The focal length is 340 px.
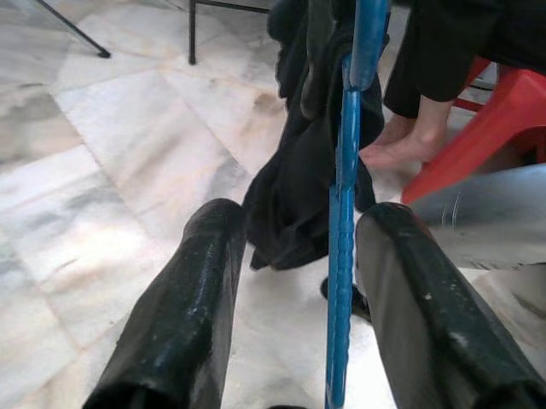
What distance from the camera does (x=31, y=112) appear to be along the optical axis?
0.998 metres

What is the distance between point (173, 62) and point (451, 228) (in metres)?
1.045

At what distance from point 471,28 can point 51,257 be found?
1.013 metres

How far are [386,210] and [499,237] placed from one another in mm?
298

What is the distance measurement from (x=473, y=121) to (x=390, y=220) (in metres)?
0.779

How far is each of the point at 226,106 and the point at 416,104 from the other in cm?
55.0

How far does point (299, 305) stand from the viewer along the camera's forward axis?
0.813 meters

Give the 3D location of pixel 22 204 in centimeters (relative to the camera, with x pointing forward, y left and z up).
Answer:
(87.6, 65.8, 0.0)

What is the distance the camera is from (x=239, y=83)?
110.2cm

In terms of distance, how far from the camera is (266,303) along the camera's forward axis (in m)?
0.808

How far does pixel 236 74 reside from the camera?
3.664 feet

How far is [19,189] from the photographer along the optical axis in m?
0.894

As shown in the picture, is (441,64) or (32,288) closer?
(441,64)

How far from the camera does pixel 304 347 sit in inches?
30.40

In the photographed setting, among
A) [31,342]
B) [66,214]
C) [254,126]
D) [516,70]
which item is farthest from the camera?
[254,126]

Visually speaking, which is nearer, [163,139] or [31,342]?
[31,342]

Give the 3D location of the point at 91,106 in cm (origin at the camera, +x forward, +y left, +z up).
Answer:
(102.0, 55.5, 29.5)

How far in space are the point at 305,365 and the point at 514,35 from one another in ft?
2.467

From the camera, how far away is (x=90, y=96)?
1.035 meters

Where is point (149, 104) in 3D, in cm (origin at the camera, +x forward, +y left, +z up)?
(103.9, 38.6, 30.8)

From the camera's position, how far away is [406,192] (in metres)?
0.959

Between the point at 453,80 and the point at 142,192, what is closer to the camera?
the point at 453,80

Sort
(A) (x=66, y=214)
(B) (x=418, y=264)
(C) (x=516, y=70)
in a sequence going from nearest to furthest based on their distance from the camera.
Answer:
(B) (x=418, y=264) < (C) (x=516, y=70) < (A) (x=66, y=214)
